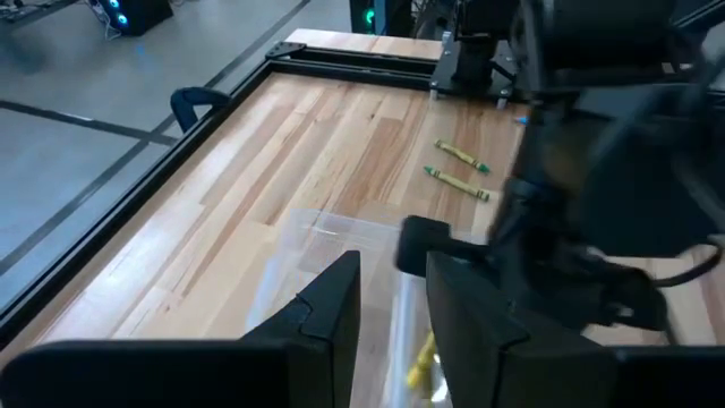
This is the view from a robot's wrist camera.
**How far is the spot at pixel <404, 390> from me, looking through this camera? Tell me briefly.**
The spot at pixel <404, 390> sits 0.33 metres from the camera.

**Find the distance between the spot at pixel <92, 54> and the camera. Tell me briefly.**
The estimated depth of the spot at pixel <92, 54> from the camera is 3.08 metres.

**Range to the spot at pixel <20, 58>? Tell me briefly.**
From the lens, the spot at pixel <20, 58> is about 3.10 metres away.

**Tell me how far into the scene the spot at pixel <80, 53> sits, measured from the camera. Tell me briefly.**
Looking through the camera, the spot at pixel <80, 53> is about 3.11 metres away.

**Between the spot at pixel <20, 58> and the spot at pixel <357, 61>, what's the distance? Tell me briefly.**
The spot at pixel <20, 58> and the spot at pixel <357, 61> are 3.90 metres apart.

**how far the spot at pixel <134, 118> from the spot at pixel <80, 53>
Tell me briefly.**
Going straight from the spot at pixel <134, 118> to the spot at pixel <80, 53> covers 1.38 metres.

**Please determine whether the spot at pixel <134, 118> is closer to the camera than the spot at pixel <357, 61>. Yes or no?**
No

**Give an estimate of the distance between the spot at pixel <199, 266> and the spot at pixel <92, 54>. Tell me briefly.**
distance from the spot at pixel <199, 266> to the spot at pixel <92, 54> is roughly 3.66 metres

